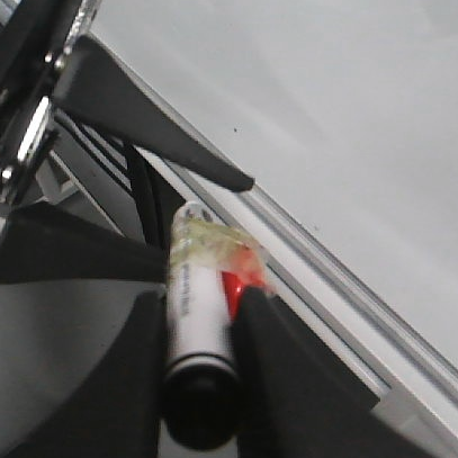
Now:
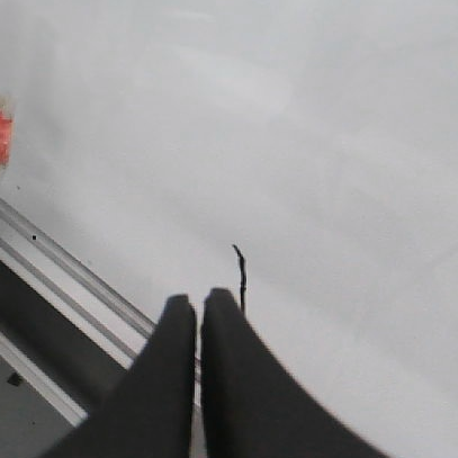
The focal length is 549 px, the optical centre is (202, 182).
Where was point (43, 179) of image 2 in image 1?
[279, 126]
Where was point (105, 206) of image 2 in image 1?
[371, 170]
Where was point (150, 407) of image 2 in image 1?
on the gripper
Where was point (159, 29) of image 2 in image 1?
out of view
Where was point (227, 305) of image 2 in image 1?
on the gripper
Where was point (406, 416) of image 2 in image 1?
out of view
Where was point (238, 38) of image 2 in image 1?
out of view
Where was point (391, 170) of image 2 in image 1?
out of view
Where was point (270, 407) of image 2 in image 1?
on the gripper
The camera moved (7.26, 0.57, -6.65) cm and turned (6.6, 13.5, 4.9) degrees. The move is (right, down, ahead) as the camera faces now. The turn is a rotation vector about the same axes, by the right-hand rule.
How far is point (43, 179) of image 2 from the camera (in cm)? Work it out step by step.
In image 1: (279, 126)
Lens distortion: small
Without the rotation = (279, 126) rotated by (-6.6, -13.5, -4.9) degrees = (147, 189)
Disparity in x = 147 − 43 = 104 px
Pixels from centre = 147 − 202 = -55 px
Depth = (focal length × move right − pixels from centre × move ahead) / disparity = (549 × 7.26 − (-55) × (-6.65)) / 104 = (3985.74 − 365.75) / 104 = 3619.99 / 104 = 34.8 cm
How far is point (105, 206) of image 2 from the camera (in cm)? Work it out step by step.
In image 1: (371, 170)
Lens distortion: small
Without the rotation = (371, 170) rotated by (-6.6, -13.5, -4.9) degrees = (238, 224)
Disparity in x = 238 − 105 = 133 px
Pixels from centre = 238 − 202 = 36 px
Depth = (focal length × move right − pixels from centre × move ahead) / disparity = (549 × 7.26 − 36 × (-6.65)) / 133 = (3985.74 − (-239.4)) / 133 = 4225.14 / 133 = 31.8 cm
